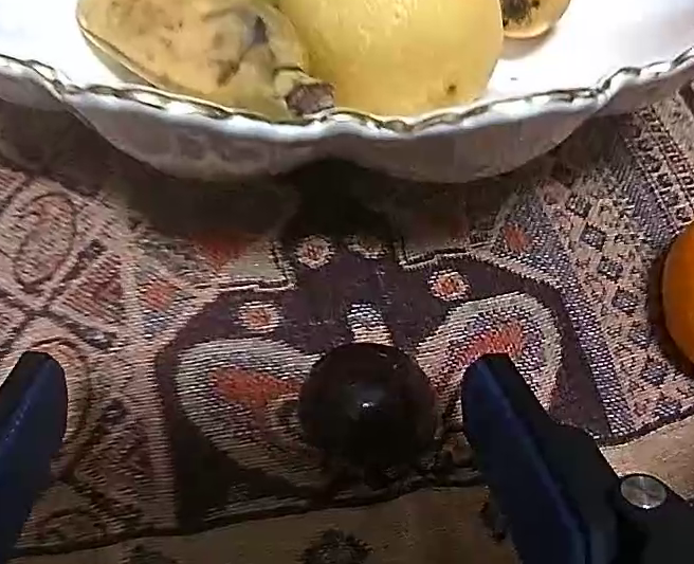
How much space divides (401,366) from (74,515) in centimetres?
7.7

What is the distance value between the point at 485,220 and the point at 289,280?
0.055 m

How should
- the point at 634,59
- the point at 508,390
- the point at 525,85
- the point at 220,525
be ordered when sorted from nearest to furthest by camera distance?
the point at 508,390 < the point at 220,525 < the point at 634,59 < the point at 525,85

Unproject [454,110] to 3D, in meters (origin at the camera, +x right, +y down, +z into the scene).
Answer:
(0.018, -0.027, 0.102)

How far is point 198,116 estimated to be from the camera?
3.77 inches

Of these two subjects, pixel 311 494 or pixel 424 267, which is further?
pixel 424 267

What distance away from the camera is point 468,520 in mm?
136

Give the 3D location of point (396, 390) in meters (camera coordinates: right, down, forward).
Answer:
(0.010, 0.021, 0.127)

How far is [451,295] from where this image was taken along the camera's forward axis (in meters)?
0.161

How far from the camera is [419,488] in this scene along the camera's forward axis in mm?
138

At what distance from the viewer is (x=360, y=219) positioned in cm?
16.8

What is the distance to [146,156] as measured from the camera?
0.121 metres

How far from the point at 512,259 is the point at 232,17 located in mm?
92

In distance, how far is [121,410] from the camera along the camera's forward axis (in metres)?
0.139

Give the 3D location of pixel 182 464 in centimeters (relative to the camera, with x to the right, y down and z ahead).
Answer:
(-3.5, 4.1, 13.6)

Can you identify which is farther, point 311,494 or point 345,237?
point 345,237

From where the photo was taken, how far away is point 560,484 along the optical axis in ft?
0.279

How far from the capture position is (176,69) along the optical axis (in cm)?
13.5

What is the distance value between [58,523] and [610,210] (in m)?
0.163

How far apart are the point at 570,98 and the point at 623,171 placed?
0.094m

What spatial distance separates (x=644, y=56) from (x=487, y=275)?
0.070 metres

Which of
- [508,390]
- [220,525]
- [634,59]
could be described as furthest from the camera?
[634,59]
